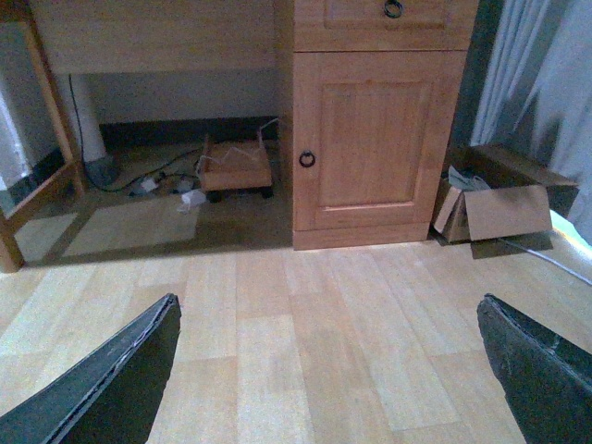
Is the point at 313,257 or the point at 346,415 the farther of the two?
the point at 313,257

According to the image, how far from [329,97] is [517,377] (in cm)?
84.7

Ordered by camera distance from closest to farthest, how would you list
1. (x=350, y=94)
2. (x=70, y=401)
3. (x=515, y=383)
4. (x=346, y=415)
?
1. (x=70, y=401)
2. (x=515, y=383)
3. (x=346, y=415)
4. (x=350, y=94)

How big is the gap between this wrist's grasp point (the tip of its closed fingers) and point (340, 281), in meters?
0.858

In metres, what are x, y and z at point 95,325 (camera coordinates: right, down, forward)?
(-0.454, 0.224, 0.828)

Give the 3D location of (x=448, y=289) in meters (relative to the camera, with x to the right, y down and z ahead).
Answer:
(0.382, 0.157, 0.923)

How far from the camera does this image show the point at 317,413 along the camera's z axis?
0.645 metres

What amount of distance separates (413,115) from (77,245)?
103.0 cm

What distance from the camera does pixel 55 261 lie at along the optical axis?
1.049 metres

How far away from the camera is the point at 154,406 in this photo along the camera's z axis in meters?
0.087

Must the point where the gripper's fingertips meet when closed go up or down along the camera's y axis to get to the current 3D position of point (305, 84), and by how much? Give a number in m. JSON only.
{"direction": "up", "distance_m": 0.348}

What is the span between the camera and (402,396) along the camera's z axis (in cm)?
67.3

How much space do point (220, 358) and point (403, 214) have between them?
60.5 cm

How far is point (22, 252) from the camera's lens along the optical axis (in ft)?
3.549

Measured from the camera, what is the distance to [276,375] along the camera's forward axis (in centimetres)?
71.3

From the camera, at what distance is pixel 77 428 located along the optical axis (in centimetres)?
6.1

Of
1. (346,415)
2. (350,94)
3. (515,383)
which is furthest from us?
(350,94)

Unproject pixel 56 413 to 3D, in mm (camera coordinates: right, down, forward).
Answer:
(-40, 31, 61)

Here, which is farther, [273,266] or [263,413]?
[273,266]

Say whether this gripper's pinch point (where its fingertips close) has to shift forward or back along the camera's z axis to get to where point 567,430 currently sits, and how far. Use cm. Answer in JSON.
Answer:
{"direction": "back", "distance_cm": 2.8}

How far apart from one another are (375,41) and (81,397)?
2.938 ft

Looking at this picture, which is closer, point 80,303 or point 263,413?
point 263,413

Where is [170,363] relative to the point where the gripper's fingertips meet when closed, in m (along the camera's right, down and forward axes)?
(-0.040, 0.012, -0.007)

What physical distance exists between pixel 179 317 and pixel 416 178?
0.955m

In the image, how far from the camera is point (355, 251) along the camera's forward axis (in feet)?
3.441

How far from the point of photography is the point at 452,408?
65.4 centimetres

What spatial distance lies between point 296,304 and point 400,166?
0.441 metres
